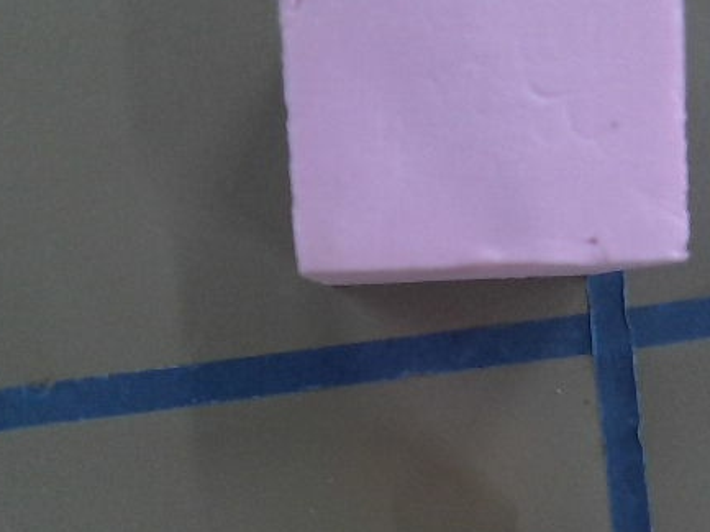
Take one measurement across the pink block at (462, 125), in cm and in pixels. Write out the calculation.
True span: about 6.2 cm
Endpoints: (287, 130), (686, 120)
Span in the image = sqrt((686 - 287)^2 + (130 - 120)^2) = 399 px
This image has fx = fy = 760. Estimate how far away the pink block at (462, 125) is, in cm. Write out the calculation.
Distance = focal length * true span / span in the image = 760 * 6.2 / 399 = 11.8 cm
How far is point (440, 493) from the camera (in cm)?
18.2
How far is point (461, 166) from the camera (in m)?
0.118
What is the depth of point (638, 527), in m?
0.185
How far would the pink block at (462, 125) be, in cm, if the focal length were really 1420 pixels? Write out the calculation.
Distance = focal length * true span / span in the image = 1420 * 6.2 / 399 = 22.1 cm
